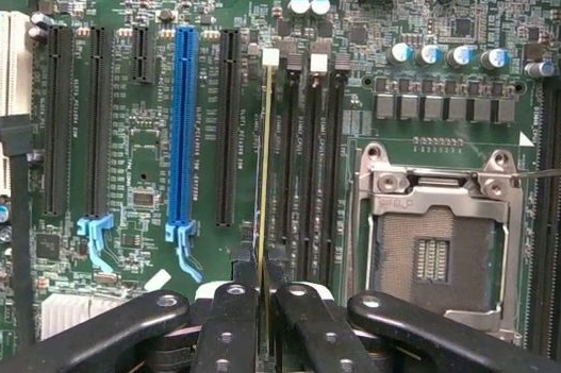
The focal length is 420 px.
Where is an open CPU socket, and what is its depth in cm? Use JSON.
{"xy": [435, 247], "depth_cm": 19.0}
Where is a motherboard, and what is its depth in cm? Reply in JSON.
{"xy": [157, 2], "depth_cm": 19.9}
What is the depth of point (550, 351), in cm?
18.6
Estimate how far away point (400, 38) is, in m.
0.190
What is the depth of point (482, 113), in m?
0.182
